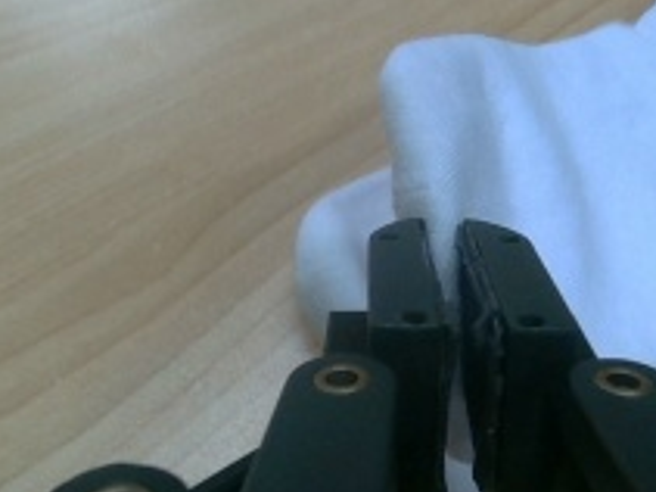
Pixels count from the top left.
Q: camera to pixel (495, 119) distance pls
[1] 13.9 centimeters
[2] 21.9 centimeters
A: 1
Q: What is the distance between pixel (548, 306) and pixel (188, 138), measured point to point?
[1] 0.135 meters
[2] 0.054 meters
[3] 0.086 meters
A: 1
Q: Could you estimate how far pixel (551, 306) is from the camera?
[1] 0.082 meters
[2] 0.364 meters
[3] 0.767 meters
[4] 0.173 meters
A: 1
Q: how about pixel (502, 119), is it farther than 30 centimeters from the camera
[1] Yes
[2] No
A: 2
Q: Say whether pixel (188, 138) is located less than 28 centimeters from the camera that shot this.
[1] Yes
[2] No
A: 1
